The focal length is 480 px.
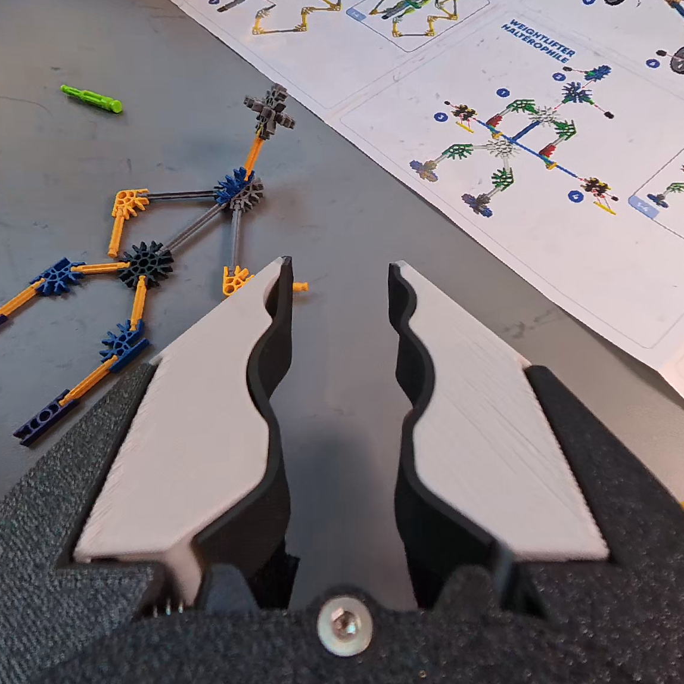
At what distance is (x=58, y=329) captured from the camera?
195 millimetres

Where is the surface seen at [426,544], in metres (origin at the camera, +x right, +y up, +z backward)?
(0.013, -0.031, -0.075)

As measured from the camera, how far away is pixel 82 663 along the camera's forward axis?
0.167 ft

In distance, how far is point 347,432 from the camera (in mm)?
173

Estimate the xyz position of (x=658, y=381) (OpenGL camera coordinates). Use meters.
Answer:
(0.117, -0.014, -0.177)

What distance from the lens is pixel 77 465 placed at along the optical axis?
7.5 cm

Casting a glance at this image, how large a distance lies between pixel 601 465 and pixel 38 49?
350mm

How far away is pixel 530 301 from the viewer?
193 mm

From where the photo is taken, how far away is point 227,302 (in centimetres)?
11.4

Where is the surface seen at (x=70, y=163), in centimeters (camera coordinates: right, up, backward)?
(-13.4, 8.9, -23.3)

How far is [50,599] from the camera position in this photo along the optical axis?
0.060 meters

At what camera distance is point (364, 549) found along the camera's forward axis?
0.517 ft

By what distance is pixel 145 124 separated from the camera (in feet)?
0.799
